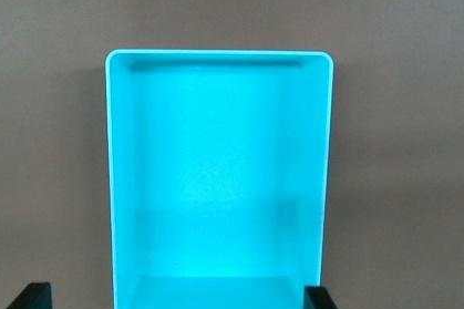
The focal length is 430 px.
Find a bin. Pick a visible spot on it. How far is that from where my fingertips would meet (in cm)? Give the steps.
Where the fingertips would meet: pixel (181, 295), depth ≈ 16.4 cm
Bin: pixel (218, 54), depth ≈ 49.1 cm
Ahead = object depth - fingertip depth = 49.1 - 16.4 = 32.7 cm
Right of the fingertips ≈ 2.1 cm
Down from the fingertips ≈ -15.6 cm
Total distance = sqrt(ahead^2 + right^2 + down^2) = sqrt(32.7^2 + 2.1^2 + (-15.6)^2) = 36.3 cm
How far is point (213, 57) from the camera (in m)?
0.517
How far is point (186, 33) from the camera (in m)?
0.540
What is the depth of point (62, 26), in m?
0.537
